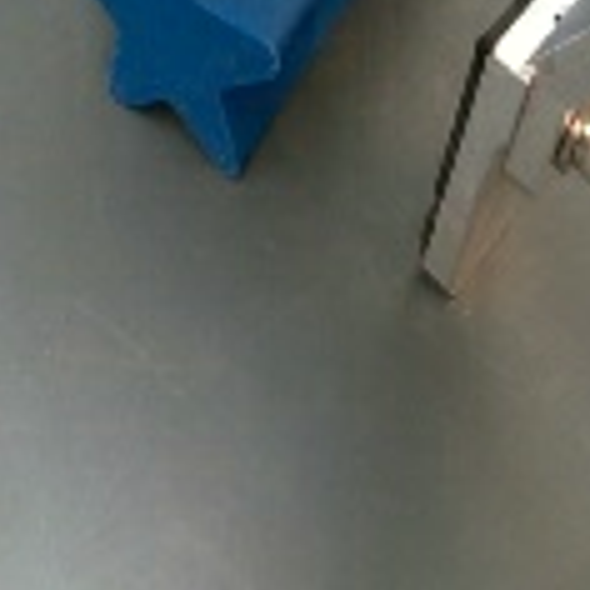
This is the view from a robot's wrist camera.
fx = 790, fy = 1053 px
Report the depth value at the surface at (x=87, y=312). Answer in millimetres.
126 mm.
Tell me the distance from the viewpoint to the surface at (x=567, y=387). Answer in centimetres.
12.7 cm.
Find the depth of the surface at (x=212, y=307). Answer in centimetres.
12.8 cm.
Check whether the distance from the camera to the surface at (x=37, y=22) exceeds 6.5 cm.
Yes.
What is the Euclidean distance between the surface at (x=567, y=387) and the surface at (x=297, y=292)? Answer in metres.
0.043 m.
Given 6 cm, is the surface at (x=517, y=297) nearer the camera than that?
No.
